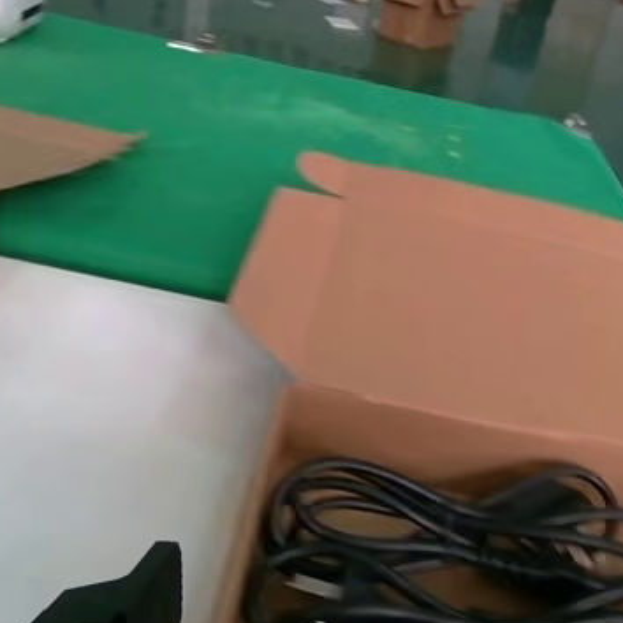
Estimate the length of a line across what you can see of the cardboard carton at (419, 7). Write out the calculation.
Actual size ~ 50.2 cm
Endpoints: (382, 7), (472, 7)
Size in the image = 472 - 382 = 90 px
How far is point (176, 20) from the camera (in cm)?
344.2
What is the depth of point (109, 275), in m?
0.49
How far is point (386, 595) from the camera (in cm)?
28.0
